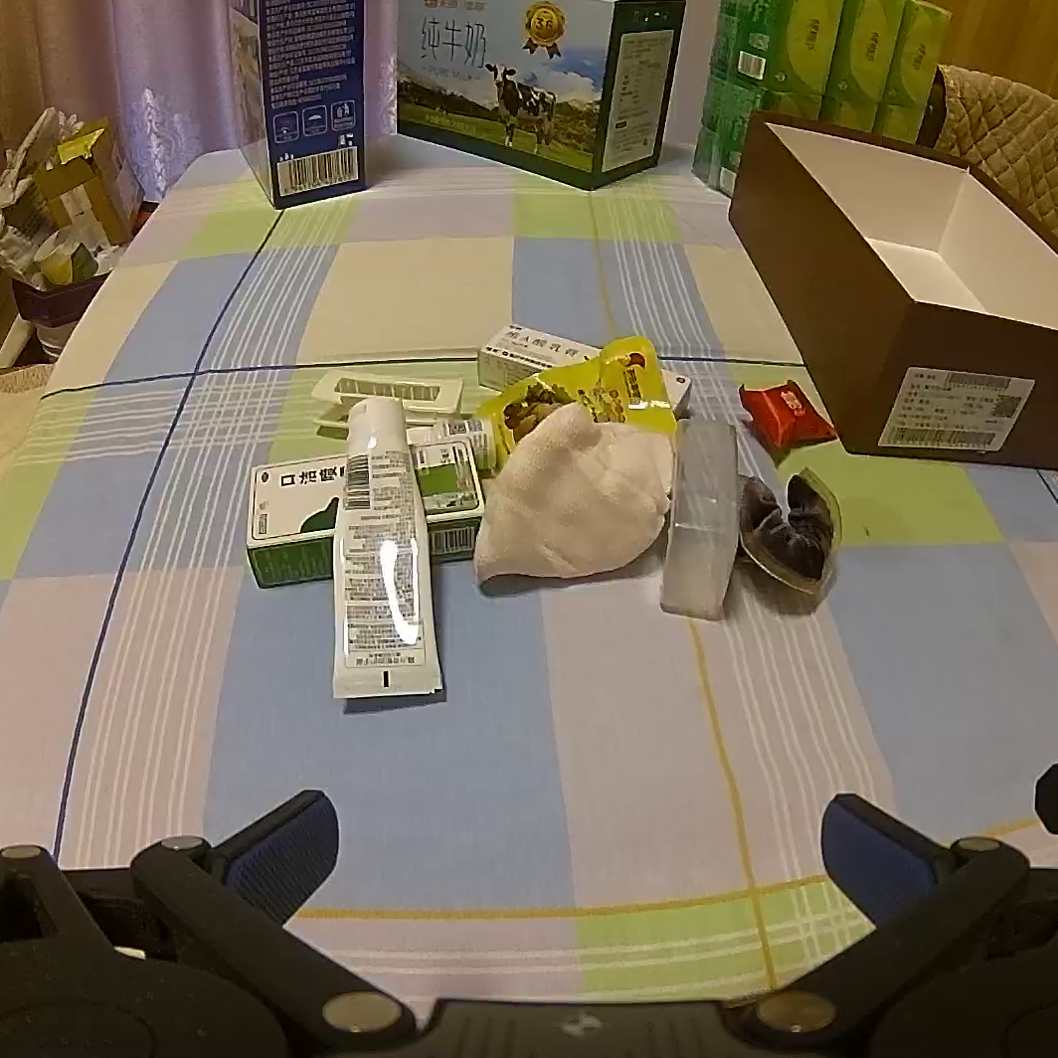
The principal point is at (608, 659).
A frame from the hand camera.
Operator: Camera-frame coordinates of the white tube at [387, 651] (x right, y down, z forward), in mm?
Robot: (-82, 12, 304)
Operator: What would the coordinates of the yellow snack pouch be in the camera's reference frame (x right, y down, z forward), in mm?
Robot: (20, -137, 408)
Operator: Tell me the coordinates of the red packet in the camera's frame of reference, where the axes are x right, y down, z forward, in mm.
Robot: (120, -122, 421)
